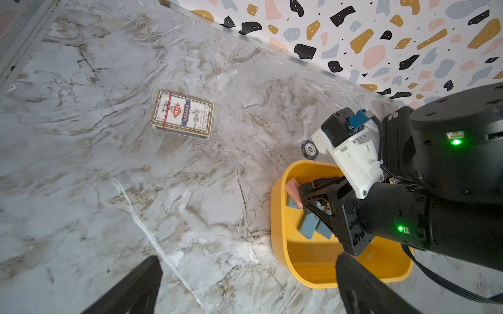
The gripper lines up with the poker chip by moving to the right.
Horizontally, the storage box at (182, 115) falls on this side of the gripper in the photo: left
